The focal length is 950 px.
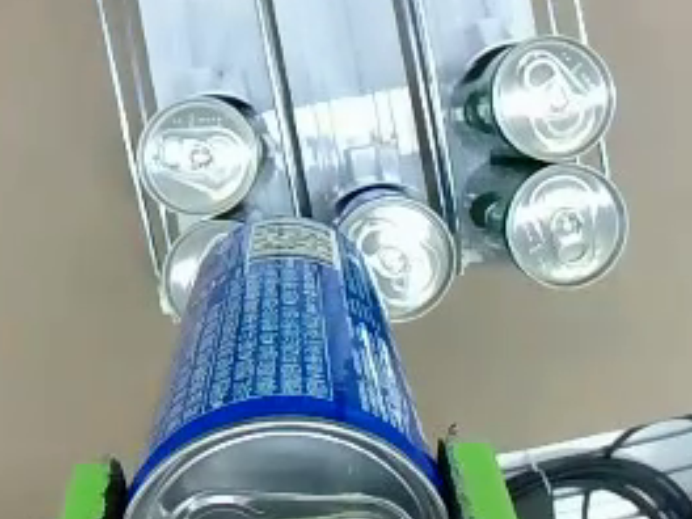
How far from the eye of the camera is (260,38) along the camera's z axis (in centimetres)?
50.5

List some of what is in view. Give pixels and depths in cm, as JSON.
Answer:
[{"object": "can", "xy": [276, 389], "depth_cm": 13.5}]

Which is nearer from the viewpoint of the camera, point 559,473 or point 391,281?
point 391,281

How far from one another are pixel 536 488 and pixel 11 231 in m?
0.418

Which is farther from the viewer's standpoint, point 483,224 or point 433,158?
point 433,158

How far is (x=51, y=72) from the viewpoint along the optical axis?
0.510m

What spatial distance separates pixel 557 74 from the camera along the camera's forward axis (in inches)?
14.94

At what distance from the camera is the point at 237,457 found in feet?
0.415

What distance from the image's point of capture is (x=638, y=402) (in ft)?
1.792

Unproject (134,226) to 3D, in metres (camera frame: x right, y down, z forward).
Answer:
(-0.118, -0.018, 0.524)

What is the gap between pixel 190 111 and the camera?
15.56 inches

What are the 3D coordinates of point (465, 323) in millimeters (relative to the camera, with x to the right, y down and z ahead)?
(68, 36, 537)

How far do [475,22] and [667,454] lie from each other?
38.5 centimetres

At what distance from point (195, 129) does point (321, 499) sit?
0.946 ft

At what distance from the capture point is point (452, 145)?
0.517 metres

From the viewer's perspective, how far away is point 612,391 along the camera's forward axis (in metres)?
0.545

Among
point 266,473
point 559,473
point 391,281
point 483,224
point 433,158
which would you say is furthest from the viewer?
point 559,473

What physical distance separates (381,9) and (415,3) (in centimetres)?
1.9
